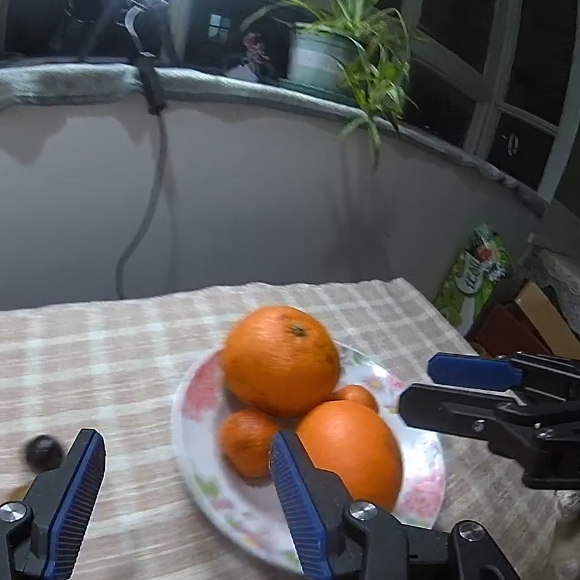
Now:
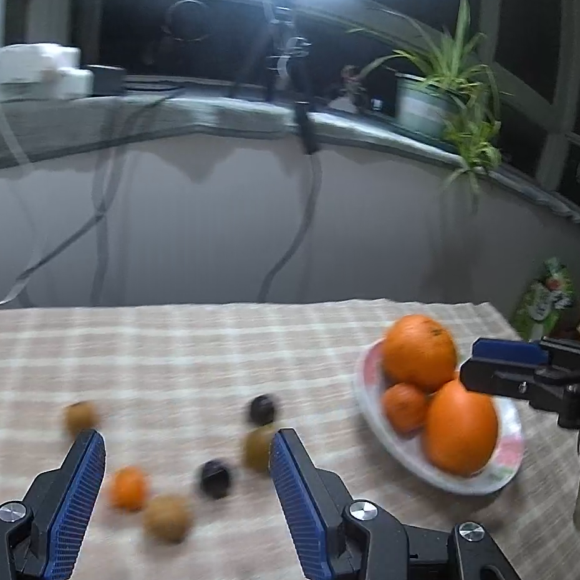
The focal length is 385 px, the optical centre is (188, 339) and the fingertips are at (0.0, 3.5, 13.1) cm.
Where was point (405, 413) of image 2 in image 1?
[248, 455]
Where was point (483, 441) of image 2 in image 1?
[381, 484]
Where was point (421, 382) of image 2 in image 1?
[273, 408]
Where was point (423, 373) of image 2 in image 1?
[276, 395]
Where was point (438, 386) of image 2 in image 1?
[303, 413]
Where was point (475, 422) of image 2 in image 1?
[367, 460]
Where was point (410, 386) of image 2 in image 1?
[257, 415]
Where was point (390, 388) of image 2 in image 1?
[230, 416]
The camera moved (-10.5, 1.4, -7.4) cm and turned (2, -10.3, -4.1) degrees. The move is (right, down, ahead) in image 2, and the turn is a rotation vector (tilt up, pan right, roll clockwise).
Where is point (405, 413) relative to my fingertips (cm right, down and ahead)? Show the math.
Match in image 1: (248, 455)
Lens distortion: too large to triangulate
Depth by eye ≈ 25.8 cm
Right of the camera ≈ 16.7 cm
Down from the camera ≈ 5.7 cm
From the fingertips = (right, down, depth) − fingertips = (16.7, 5.7, 25.8) − (0.0, 3.5, 13.1) = (16.7, 2.2, 12.7) cm
Between the fingers? no
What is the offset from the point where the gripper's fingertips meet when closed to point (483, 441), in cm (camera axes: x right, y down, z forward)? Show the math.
Match in image 1: (381, 484)
Lens distortion: noticeable, but triangulation still works here
Without the rotation = (381, 484) rotated by (-2, 10.3, 4.1) degrees = (468, 536)
Parallax in y = 536 − 441 = 95 px
Pixels from centre = 536 − 339 = 197 px
Depth = (focal length × move down − pixels from centre × move ahead) / parallax = (385 × 1.4 − 197 × (-7.4)) / 95 = (539 − (-1457.8)) / 95 = 1996.8 / 95 = 21.0 cm
Right of the camera ≈ 21.4 cm
Down from the camera ≈ 7.4 cm
From the fingertips = (right, down, depth) − fingertips = (21.4, 7.4, 21.0) − (0.0, 3.5, 13.1) = (21.4, 3.9, 7.9) cm
Between the fingers? no
